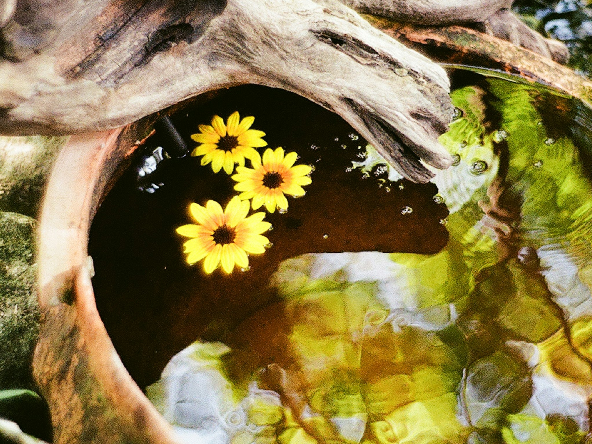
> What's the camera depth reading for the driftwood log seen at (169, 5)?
Approx. 52.9 cm.
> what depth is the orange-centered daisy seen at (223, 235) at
Approx. 61.9 cm.
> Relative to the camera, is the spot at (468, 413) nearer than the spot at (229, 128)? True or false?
True.
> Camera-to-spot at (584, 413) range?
Approx. 55.2 cm.
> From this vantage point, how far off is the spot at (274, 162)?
Approx. 66.2 cm.
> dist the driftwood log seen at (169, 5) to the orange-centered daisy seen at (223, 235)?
Approx. 18.8 cm.
